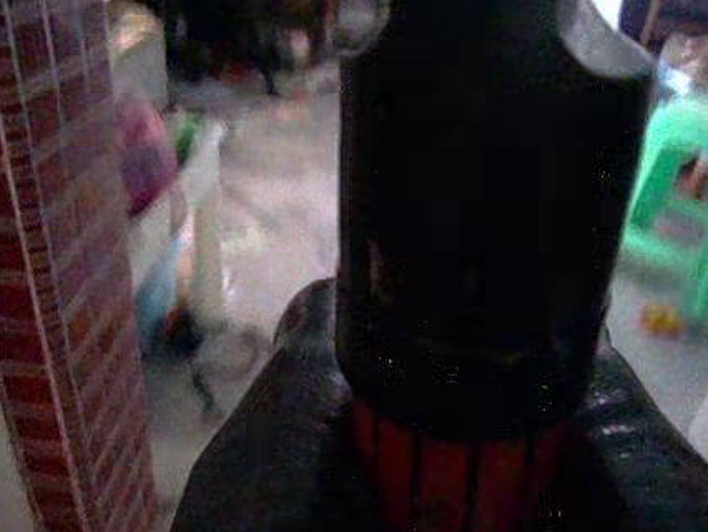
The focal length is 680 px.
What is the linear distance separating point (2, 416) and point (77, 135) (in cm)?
27.9

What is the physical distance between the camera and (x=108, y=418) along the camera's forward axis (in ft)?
2.41

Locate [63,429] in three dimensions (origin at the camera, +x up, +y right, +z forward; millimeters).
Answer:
(-156, -274, 649)

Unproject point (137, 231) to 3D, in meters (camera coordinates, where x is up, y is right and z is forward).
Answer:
(0.042, -0.272, 0.863)

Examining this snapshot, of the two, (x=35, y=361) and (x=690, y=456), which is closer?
(x=690, y=456)

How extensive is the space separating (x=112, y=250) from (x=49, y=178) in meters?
0.15

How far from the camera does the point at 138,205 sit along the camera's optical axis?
0.90 m

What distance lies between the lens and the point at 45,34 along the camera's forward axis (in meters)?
0.52

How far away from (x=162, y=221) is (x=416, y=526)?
903mm

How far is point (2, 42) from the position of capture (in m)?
0.47

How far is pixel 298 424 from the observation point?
61mm

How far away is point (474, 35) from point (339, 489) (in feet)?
0.14

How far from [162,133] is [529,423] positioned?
0.94 m

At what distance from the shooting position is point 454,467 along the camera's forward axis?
61 millimetres

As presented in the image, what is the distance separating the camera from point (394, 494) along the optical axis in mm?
64

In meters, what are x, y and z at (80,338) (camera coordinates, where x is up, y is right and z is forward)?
(-0.068, -0.253, 0.637)

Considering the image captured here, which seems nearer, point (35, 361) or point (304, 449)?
point (304, 449)

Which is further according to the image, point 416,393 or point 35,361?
point 35,361

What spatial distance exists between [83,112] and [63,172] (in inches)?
2.36

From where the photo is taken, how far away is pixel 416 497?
0.06 meters

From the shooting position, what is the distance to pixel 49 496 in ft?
2.31
